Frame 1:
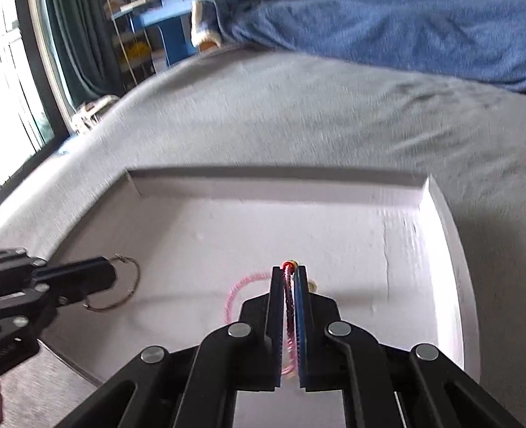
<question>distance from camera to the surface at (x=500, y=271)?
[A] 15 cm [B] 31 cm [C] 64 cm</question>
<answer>[A]</answer>
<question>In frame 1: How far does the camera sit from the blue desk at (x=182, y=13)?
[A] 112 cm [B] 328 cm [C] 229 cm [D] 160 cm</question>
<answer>[A]</answer>
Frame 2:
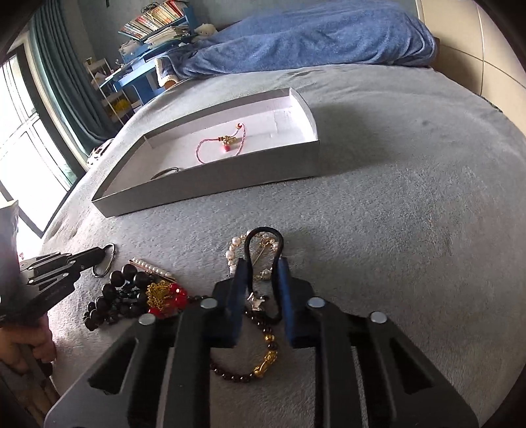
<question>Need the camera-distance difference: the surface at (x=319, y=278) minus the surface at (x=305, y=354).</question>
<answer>3 cm</answer>
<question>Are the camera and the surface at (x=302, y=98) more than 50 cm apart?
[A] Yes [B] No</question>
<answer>[B]</answer>
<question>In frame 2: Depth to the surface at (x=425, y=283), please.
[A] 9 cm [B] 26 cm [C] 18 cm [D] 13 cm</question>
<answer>[A]</answer>
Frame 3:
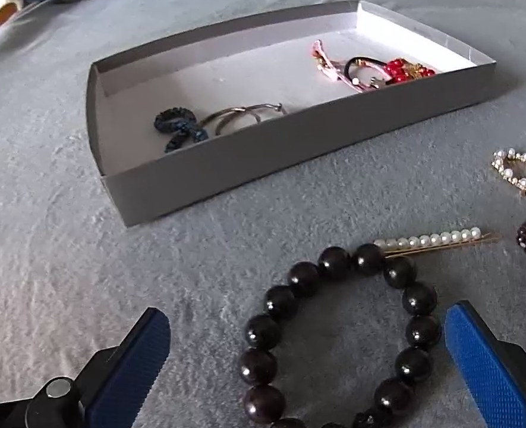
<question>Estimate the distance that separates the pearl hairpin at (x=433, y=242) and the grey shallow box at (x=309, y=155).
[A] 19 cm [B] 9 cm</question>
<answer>[B]</answer>
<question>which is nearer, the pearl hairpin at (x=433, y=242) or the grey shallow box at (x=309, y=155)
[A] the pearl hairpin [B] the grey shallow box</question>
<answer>[A]</answer>
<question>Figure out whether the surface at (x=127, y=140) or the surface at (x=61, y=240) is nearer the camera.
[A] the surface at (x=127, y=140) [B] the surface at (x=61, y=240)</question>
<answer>[B]</answer>
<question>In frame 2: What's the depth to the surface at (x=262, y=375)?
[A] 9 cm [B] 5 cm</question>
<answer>[A]</answer>
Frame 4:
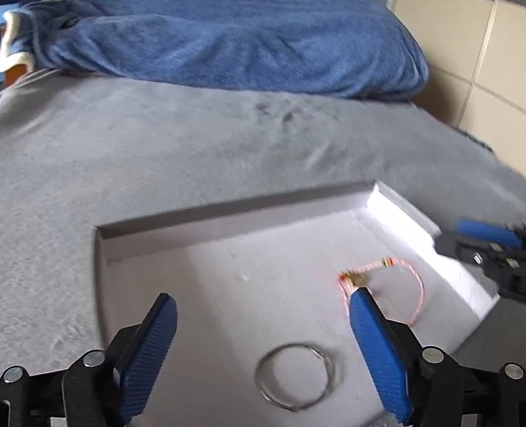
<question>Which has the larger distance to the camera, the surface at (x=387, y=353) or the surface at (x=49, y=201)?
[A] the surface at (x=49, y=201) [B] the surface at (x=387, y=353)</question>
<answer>[A]</answer>
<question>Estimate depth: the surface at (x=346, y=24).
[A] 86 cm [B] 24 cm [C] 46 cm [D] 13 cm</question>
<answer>[A]</answer>
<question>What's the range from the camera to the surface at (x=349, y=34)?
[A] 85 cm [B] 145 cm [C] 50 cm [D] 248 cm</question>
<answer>[A]</answer>
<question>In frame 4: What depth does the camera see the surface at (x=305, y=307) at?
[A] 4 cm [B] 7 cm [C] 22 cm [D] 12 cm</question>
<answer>[C]</answer>
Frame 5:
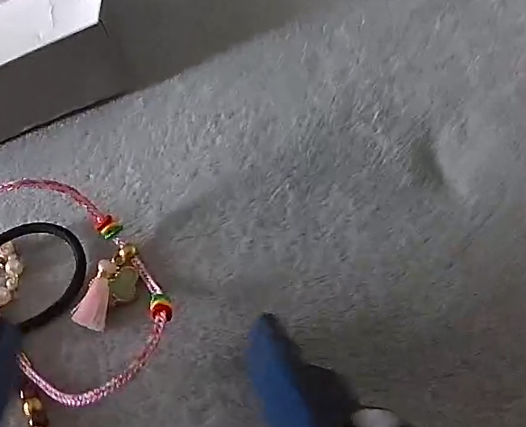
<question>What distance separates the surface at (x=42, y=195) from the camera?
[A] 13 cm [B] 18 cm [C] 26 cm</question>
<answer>[B]</answer>
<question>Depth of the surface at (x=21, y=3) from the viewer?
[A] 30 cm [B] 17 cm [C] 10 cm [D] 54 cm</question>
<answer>[A]</answer>
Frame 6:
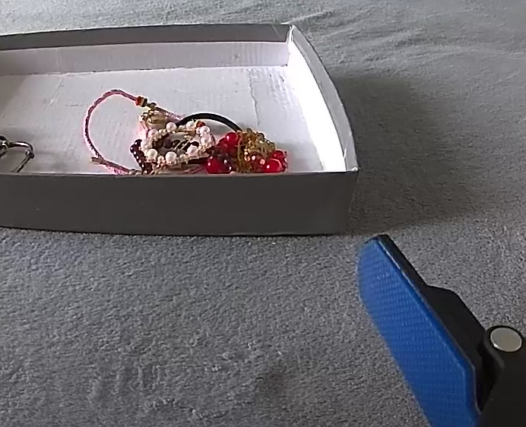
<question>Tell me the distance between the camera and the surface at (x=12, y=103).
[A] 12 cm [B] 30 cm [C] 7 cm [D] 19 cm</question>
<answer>[B]</answer>
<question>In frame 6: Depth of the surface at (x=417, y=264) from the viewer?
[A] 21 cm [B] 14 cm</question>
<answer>[A]</answer>
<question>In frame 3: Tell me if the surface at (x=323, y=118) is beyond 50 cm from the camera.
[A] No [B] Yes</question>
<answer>[A]</answer>
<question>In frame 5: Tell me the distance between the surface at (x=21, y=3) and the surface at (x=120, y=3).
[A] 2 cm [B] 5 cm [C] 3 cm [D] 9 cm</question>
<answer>[D]</answer>
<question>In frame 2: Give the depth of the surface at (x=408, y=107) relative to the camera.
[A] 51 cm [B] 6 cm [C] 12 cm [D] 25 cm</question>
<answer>[D]</answer>
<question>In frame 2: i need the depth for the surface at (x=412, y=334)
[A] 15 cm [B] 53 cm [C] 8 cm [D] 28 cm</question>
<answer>[C]</answer>
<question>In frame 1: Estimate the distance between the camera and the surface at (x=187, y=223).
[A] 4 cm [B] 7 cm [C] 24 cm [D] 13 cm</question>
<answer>[C]</answer>
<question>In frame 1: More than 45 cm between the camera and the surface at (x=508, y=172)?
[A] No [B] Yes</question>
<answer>[A]</answer>
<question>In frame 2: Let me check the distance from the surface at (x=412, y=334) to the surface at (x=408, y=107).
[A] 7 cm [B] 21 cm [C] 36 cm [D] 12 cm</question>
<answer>[C]</answer>
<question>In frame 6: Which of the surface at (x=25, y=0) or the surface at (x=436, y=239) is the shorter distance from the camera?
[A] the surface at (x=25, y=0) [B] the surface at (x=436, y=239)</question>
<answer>[B]</answer>
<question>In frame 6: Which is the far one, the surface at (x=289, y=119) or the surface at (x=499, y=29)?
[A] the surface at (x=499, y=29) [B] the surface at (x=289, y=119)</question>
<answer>[A]</answer>
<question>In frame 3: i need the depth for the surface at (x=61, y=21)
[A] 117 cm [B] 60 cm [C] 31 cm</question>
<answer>[B]</answer>
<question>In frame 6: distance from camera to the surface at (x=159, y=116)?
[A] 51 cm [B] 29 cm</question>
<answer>[B]</answer>
